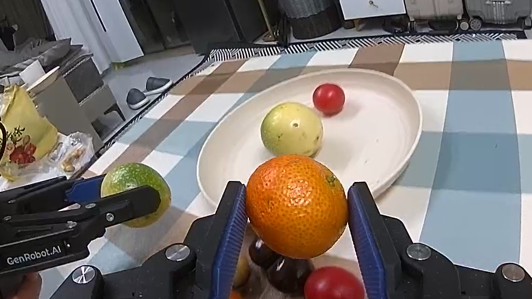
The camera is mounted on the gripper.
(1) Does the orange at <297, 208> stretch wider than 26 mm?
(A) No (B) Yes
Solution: (B)
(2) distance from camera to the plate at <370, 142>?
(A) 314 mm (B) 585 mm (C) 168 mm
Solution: (A)
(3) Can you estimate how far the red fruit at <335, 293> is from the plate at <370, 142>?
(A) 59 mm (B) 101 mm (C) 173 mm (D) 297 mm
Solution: (C)
